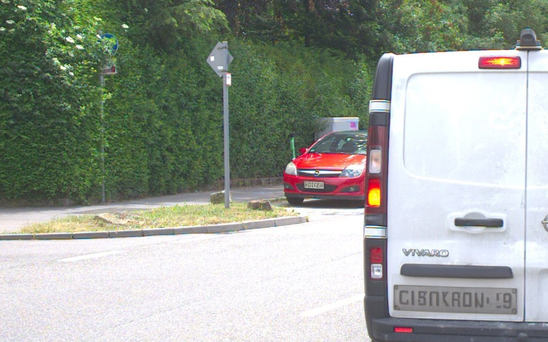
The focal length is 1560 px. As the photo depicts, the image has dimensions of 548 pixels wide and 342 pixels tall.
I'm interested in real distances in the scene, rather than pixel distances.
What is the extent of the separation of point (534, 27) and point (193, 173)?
21.1m

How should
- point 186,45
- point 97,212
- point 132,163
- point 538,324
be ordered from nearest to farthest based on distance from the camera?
1. point 538,324
2. point 97,212
3. point 132,163
4. point 186,45

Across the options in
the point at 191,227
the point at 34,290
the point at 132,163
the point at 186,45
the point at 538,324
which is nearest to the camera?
the point at 538,324

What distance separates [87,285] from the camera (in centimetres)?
1519

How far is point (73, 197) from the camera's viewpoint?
27.1m

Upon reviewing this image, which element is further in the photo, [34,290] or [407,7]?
[407,7]

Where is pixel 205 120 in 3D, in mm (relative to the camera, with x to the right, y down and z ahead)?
(-1384, -1015, 31432)

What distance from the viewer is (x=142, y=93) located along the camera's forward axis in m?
29.1

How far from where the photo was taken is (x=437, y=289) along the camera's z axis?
844cm

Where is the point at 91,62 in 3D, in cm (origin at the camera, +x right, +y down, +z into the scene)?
(-321, -189, 2743)

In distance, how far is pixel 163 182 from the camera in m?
30.0

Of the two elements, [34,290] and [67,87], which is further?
[67,87]

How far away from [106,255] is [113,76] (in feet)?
31.8

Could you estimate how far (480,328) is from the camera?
27.4ft

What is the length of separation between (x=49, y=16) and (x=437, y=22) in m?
19.1

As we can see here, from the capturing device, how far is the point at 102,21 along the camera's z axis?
28.2m

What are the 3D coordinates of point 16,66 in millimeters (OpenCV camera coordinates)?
(-4369, -1777, 26617)

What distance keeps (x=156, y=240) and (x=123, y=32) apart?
27.0ft

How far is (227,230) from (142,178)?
6463 mm

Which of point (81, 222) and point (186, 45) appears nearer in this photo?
point (81, 222)

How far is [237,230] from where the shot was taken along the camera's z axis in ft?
75.6

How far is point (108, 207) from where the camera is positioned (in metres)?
27.3

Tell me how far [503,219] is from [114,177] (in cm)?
2010
